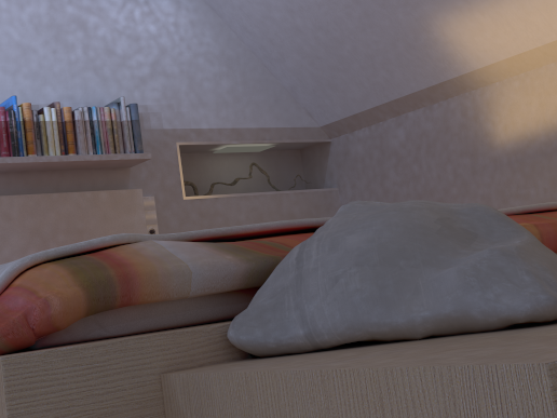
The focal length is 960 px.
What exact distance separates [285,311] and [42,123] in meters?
3.18

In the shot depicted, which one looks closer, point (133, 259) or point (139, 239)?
point (133, 259)

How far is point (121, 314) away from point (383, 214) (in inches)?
16.9

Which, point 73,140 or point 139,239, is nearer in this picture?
point 139,239

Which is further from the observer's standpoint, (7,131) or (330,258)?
(7,131)

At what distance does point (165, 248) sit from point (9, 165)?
9.55ft

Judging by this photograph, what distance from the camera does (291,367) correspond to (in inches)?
42.5

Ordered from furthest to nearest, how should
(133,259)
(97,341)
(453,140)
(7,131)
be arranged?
(453,140) → (7,131) → (133,259) → (97,341)

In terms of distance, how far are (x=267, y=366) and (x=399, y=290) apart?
0.24 meters

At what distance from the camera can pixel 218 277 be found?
1.45 metres

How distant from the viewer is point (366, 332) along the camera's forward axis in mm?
1265

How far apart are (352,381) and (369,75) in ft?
13.3

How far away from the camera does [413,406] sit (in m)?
0.89

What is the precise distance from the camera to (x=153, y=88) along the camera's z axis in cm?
487

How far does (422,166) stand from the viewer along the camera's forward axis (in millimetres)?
4920

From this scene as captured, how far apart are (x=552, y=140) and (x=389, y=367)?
3.56 meters

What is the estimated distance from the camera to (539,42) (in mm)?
4186

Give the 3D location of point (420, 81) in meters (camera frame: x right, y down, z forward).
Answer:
(0.70, -0.63, 4.76)

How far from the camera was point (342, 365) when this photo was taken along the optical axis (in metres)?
1.01

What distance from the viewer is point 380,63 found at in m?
4.80

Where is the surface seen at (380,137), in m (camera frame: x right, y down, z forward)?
(0.55, -0.38, 5.16)

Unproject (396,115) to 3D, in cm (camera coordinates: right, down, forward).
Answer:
(62, -49, 504)

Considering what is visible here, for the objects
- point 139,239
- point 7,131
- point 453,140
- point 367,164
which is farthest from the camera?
point 367,164
